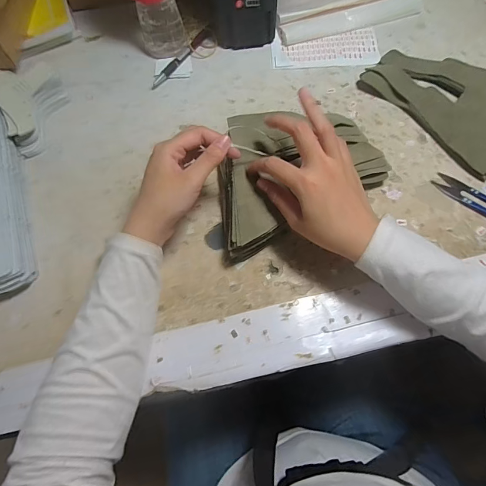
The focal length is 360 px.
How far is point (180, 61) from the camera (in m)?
0.485
